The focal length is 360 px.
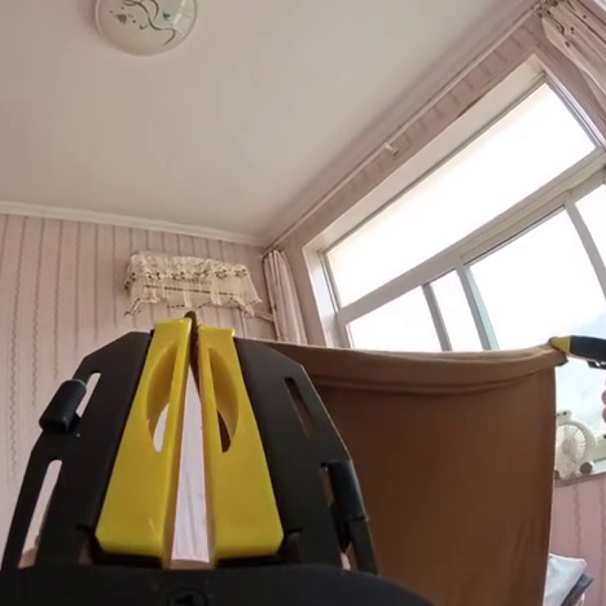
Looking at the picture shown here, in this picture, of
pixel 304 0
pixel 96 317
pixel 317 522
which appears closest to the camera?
pixel 317 522

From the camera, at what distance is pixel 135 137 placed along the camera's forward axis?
1.902 meters

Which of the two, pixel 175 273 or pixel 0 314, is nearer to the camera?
pixel 0 314

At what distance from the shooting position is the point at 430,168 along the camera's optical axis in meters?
2.716

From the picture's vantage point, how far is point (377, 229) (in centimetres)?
303.3

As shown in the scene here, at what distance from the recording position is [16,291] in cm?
178.9

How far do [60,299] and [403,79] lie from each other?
264.3 centimetres

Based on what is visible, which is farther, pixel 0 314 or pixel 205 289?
pixel 205 289

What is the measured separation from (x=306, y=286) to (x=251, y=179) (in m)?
1.033

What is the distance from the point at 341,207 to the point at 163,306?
1.605 meters

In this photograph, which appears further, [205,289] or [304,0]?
[205,289]

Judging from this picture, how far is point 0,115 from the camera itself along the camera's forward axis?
1336 mm

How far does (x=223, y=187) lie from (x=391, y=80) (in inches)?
55.06

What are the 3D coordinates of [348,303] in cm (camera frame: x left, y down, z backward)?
(-38.9, 0.6, -310.7)

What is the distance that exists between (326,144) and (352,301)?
1.260 meters

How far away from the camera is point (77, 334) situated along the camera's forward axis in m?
1.964

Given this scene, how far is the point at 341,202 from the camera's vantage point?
9.726 feet

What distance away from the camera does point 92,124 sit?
1689 millimetres

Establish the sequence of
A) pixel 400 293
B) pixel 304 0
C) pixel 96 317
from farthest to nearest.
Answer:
pixel 400 293 → pixel 96 317 → pixel 304 0

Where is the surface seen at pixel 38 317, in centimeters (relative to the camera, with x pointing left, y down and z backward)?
(160.5, 8.1, -183.1)

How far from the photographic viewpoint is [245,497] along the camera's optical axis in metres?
0.067

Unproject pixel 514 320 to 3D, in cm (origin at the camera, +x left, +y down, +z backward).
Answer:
(-131.2, 9.1, -211.3)

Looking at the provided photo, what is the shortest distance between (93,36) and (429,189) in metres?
2.451
